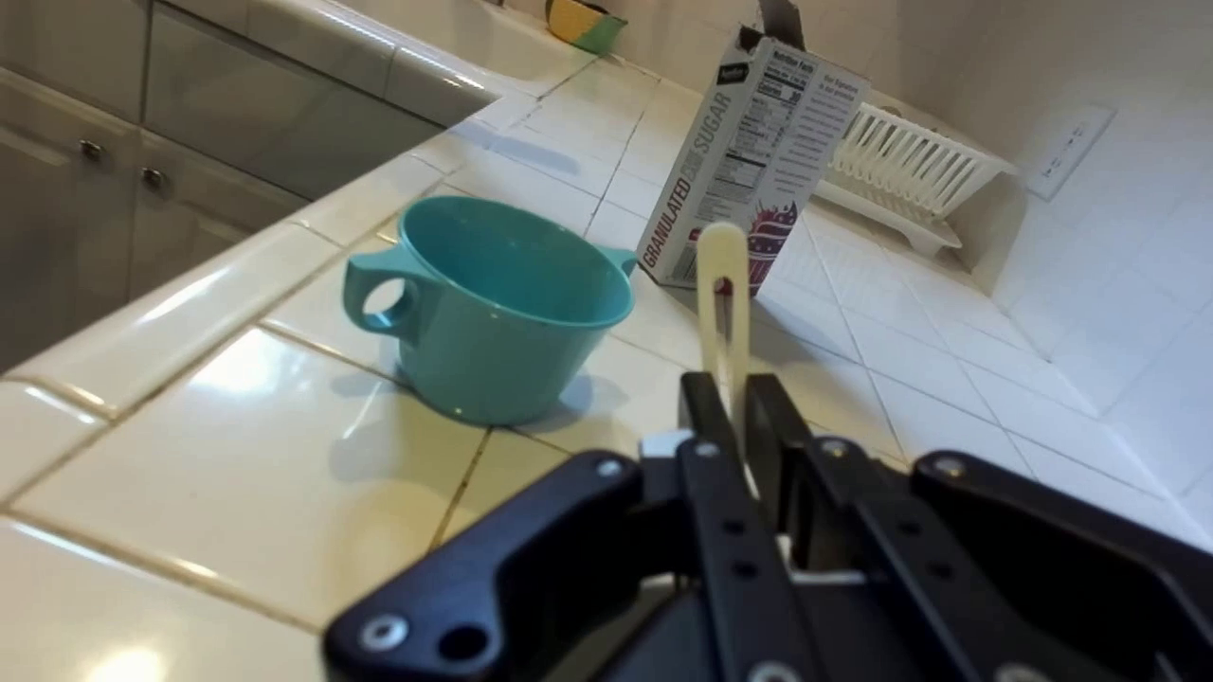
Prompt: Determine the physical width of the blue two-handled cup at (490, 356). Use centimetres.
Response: Approximately 9.2cm.

